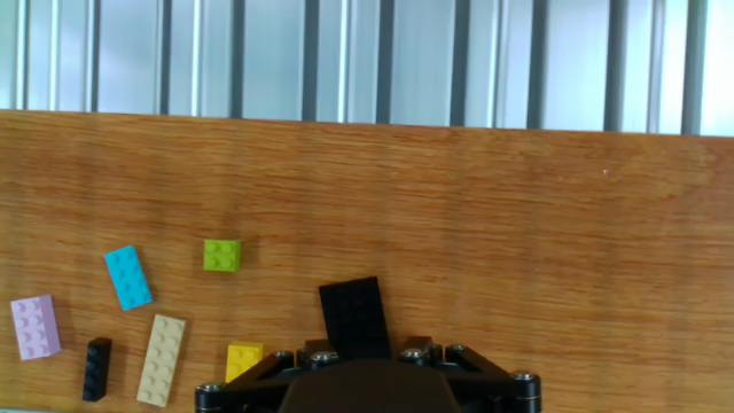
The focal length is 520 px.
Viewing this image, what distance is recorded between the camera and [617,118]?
0.274 metres

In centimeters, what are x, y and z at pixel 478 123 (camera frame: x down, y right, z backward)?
(-4.8, 5.7, -27.7)

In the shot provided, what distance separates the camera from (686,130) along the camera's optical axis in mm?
272

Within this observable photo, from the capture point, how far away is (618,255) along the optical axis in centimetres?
27.3

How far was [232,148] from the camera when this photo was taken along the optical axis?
0.281 meters

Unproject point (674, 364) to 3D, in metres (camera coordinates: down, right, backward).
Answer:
(0.079, 0.160, -0.273)

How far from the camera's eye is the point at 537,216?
0.275m

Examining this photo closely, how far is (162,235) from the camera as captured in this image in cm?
28.4

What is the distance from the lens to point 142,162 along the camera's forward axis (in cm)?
28.3

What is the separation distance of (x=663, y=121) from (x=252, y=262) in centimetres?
23.1

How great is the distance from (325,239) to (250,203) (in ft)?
0.147

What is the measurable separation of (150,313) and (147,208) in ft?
0.190

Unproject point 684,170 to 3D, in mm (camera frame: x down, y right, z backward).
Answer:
(-23, 163, -271)

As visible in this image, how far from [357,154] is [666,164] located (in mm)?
162

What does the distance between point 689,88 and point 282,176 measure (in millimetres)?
220

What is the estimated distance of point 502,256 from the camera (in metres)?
0.276

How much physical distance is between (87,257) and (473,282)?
8.30 inches

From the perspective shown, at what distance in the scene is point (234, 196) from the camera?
28.1 centimetres
